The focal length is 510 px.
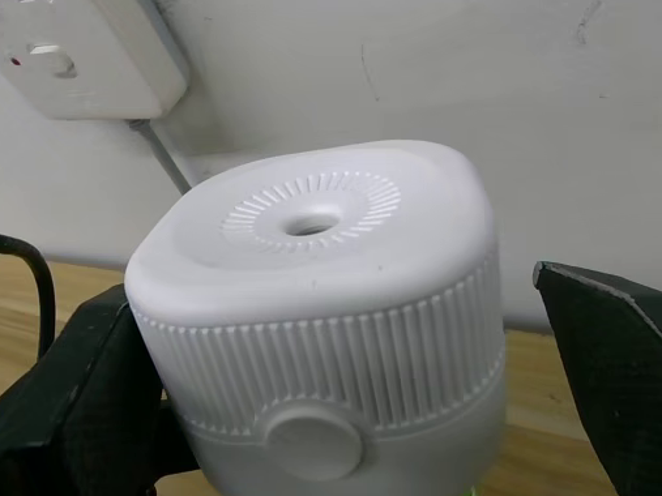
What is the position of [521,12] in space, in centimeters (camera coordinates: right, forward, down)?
(6.1, 16.1, -7.6)

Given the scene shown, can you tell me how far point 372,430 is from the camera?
0.219 ft

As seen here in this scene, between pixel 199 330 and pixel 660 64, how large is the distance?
0.558ft

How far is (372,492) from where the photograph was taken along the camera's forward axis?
2.83 inches

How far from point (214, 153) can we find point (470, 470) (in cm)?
22.4

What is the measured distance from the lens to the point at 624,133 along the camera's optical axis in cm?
18.4

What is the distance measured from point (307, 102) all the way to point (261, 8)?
0.146 ft

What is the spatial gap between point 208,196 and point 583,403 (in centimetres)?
7.5

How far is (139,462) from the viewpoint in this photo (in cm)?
7.5

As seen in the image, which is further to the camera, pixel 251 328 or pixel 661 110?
pixel 661 110

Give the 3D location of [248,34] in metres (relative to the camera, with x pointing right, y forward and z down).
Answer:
(-0.033, 0.201, -0.086)

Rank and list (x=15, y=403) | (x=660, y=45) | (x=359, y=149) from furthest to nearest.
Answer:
(x=660, y=45) → (x=359, y=149) → (x=15, y=403)

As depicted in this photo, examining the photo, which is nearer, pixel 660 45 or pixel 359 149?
pixel 359 149

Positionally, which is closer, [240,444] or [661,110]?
[240,444]

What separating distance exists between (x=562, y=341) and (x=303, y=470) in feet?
0.175

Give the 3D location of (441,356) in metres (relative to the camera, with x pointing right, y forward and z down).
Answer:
(0.014, 0.064, 0.014)

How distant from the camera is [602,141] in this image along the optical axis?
18.9 centimetres

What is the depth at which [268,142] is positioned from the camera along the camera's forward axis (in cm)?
24.8

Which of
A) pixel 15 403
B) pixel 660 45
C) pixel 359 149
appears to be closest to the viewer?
pixel 15 403

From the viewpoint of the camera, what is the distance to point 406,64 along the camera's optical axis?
0.190m

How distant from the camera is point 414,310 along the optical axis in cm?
6.1

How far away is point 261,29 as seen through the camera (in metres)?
0.197
